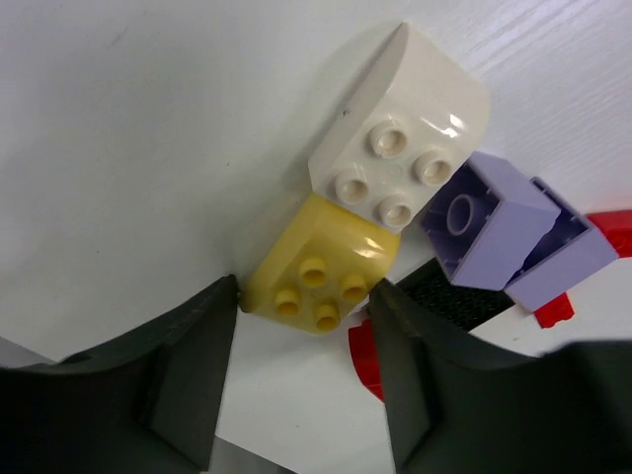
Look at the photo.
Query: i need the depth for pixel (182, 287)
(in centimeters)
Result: approx. 14.8 centimeters
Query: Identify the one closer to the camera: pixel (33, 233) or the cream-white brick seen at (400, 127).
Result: the cream-white brick seen at (400, 127)
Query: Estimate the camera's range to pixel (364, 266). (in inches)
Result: approx. 4.8 inches
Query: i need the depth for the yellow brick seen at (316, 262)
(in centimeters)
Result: approx. 12.2 centimeters
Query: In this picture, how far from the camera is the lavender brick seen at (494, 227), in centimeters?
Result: approx. 10.5 centimeters
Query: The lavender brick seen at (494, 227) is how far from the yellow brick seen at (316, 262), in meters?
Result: approx. 0.053 meters
